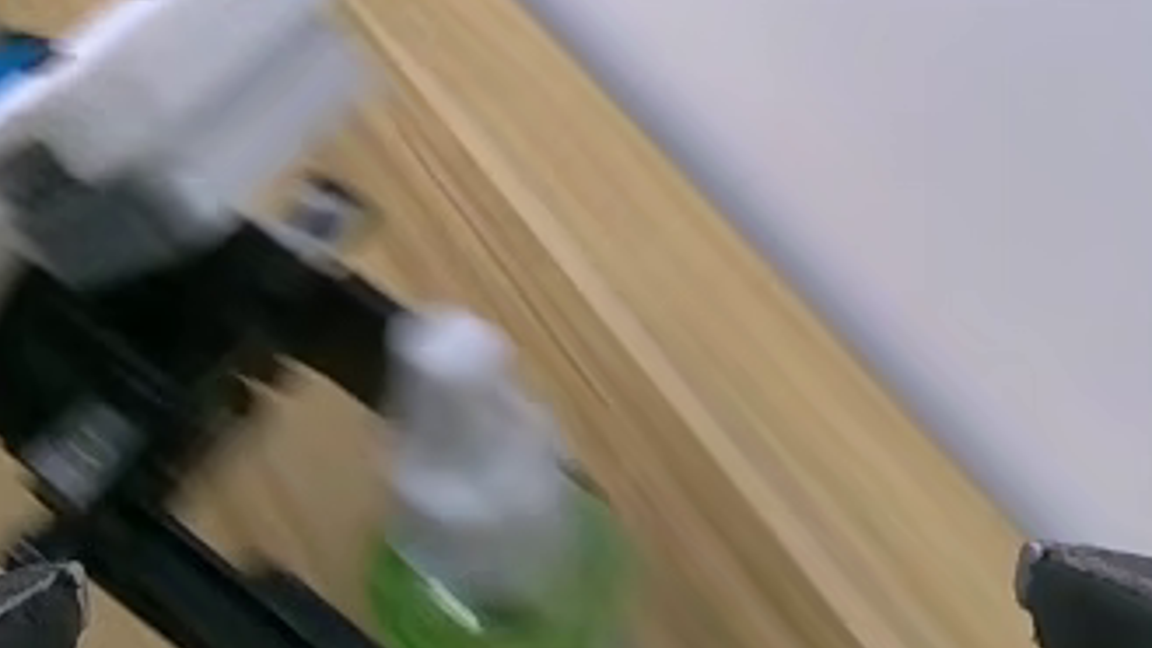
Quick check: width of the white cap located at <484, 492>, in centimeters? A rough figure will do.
3 centimeters.

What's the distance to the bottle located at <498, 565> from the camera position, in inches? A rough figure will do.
10 inches.

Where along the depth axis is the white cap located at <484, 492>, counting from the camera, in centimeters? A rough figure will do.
23 centimeters.

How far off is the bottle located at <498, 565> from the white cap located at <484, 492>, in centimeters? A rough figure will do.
2 centimeters.

